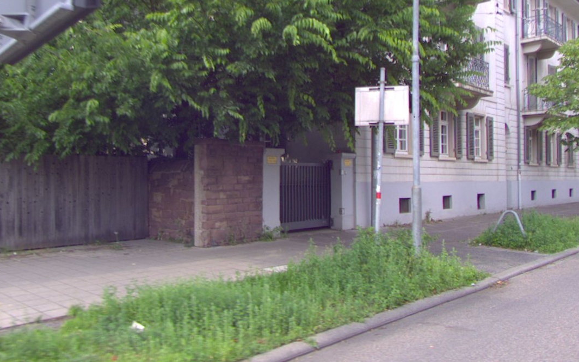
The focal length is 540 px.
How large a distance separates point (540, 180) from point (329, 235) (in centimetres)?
1839

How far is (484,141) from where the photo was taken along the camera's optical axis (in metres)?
22.6

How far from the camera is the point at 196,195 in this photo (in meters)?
11.2

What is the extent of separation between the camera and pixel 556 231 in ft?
42.7

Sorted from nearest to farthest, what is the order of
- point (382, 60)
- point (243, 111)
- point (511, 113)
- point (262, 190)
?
point (243, 111) → point (382, 60) → point (262, 190) → point (511, 113)

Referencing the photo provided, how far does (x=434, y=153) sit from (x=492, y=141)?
505 centimetres

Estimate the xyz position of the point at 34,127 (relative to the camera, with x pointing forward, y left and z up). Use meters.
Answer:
(9.80, 4.89, 0.98)

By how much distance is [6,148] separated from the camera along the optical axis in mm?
9818

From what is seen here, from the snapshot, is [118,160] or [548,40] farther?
[548,40]

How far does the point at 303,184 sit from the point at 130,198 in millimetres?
5919

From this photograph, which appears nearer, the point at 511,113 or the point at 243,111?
the point at 243,111

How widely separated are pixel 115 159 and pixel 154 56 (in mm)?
3979

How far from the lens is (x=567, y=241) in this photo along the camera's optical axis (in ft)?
45.4

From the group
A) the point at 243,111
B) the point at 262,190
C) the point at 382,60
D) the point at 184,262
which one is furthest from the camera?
the point at 262,190

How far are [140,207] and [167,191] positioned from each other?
86 cm

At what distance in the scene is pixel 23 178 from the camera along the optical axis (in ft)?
33.5

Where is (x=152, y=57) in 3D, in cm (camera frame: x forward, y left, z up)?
(856, 224, 193)

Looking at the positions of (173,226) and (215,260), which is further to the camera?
(173,226)

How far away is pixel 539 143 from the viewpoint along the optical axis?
2833cm

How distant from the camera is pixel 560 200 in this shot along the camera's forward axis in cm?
3048

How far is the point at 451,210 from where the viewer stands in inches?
779

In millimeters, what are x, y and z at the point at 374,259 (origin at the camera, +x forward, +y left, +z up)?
(8335, -1241, -1123)

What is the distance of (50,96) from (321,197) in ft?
27.2
